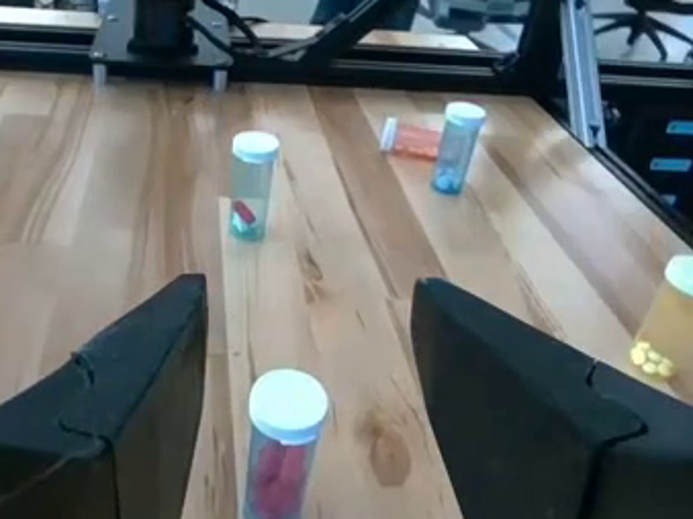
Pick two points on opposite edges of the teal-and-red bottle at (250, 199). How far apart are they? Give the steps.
Real span ~ 6.6 cm
Opposite edges: (247, 240), (256, 132)
Span in the image = sqrt((256 - 247)**2 + (240 - 132)**2) = 108 px
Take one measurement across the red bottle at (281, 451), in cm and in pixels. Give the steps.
Real span ~ 2.2 cm
Opposite edges: (250, 450), (315, 453)
Span in the image = sqrt((315 - 250)**2 + (453 - 450)**2) = 65 px
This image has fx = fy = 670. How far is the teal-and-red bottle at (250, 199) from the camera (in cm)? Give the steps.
Distance = focal length * real span / span in the image = 670 * 6.6 / 108 = 40.9 cm
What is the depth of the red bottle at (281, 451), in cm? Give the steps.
Distance = focal length * real span / span in the image = 670 * 2.2 / 65 = 22.7 cm
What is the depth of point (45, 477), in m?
0.042
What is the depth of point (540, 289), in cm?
38.7
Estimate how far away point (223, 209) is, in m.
0.430
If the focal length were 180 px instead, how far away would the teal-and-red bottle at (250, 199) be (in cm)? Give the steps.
Distance = focal length * real span / span in the image = 180 * 6.6 / 108 = 11.0 cm
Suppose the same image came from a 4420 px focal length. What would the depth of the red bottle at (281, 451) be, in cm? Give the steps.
Distance = focal length * real span / span in the image = 4420 * 2.2 / 65 = 149.6 cm
